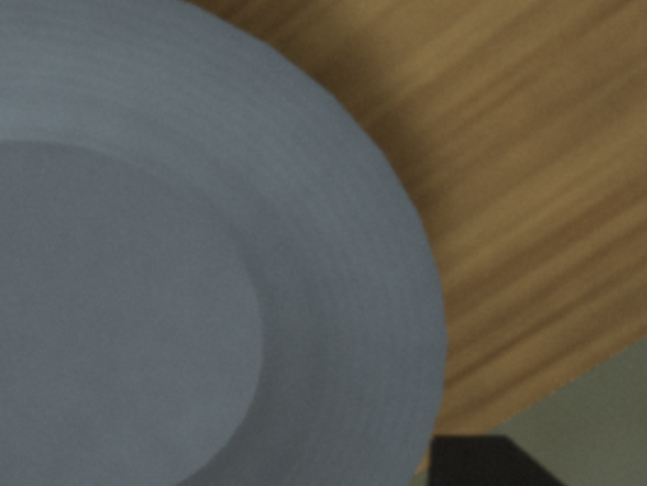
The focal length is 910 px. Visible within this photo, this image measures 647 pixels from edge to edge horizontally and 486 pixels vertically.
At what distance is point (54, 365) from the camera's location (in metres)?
0.206

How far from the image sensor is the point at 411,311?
19.5cm

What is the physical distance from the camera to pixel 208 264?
19.7cm

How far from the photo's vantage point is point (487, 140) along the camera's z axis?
7.57 inches

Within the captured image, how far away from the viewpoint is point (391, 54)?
7.13 inches

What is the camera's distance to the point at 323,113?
0.171m

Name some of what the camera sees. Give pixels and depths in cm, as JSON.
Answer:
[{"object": "plate", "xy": [28, 311], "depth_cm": 19.9}]
